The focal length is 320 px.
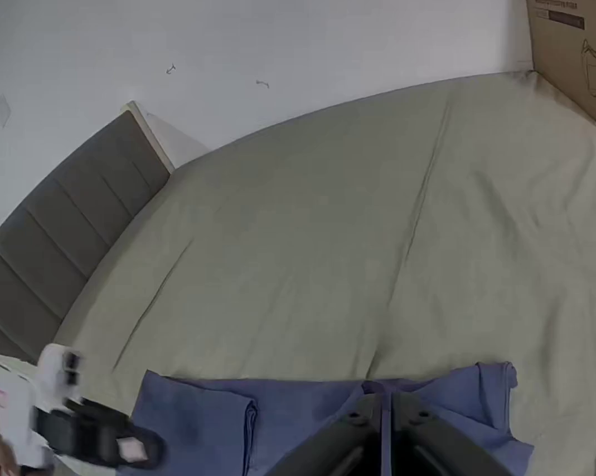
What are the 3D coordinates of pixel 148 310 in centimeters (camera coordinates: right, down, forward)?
(-30.1, 13.2, 58.1)

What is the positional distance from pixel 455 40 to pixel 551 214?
786 mm

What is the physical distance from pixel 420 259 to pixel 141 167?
49.11 inches

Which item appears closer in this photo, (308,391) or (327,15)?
(308,391)

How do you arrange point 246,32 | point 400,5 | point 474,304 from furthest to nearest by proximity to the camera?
point 246,32 → point 400,5 → point 474,304

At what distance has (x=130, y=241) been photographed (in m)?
0.955

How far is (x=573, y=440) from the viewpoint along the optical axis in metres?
0.147

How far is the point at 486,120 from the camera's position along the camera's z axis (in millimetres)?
570

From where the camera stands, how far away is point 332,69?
98.7cm

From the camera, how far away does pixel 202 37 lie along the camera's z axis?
100.7 centimetres

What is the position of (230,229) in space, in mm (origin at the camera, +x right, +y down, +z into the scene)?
(-140, -18, 653)

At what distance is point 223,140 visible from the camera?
1.280 m

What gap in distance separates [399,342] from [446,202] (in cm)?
23.3

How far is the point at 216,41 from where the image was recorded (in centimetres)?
100.8

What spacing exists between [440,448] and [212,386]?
365mm

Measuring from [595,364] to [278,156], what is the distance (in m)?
0.830

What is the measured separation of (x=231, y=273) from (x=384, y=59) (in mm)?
838

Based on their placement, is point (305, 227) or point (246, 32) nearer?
point (305, 227)

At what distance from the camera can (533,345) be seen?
0.224 metres

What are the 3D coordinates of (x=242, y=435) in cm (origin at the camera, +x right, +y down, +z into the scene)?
(-7.0, 20.5, 29.6)

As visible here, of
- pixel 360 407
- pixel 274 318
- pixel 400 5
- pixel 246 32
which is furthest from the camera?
pixel 246 32

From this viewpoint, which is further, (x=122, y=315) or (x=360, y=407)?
(x=122, y=315)

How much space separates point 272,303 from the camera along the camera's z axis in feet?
1.414
